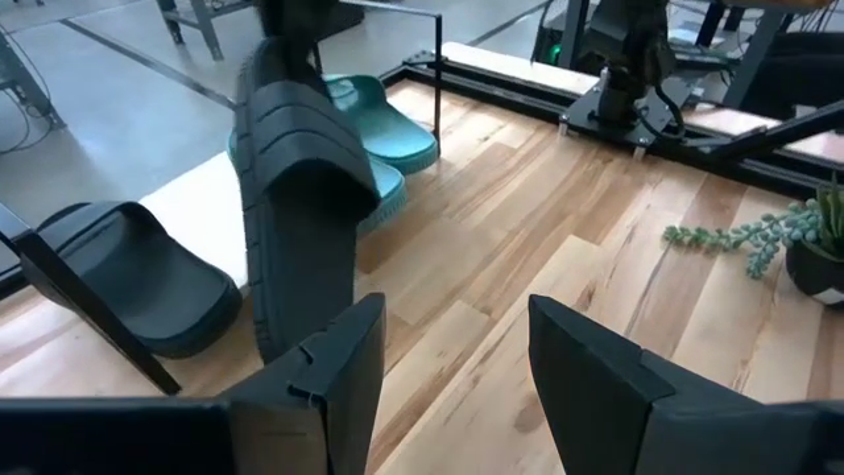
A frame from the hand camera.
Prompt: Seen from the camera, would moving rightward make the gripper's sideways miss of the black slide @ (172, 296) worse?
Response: yes

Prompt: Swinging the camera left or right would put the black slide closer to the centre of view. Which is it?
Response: left

